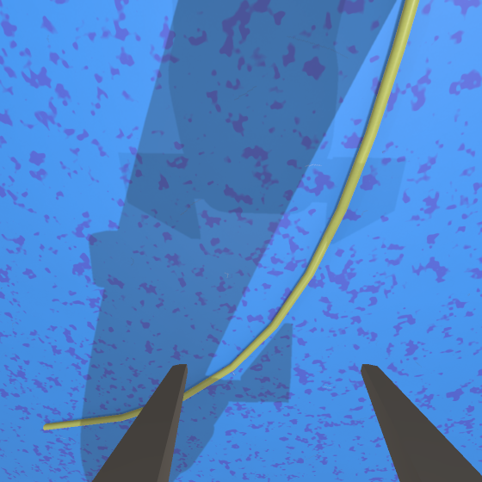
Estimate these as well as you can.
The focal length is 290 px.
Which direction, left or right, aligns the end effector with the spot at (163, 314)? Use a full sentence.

To bring the tool in line with the spot at (163, 314), nudge it left.

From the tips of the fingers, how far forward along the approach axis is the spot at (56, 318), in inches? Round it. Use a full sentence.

Only counting the approach direction, the spot at (56, 318) is forward of the fingertip plane by 3 in.

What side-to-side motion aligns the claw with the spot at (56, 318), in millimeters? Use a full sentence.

To be in line with the spot at (56, 318), the fingertips should slide 134 mm left.

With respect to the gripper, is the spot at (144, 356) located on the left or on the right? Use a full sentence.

The lateral correction needed for the spot at (144, 356) is to the left.

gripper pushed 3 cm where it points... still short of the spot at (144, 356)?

Yes.

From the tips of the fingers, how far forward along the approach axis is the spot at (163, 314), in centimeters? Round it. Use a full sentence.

Along the tool axis, the spot at (163, 314) sits beyond the tool tip by 7 cm.

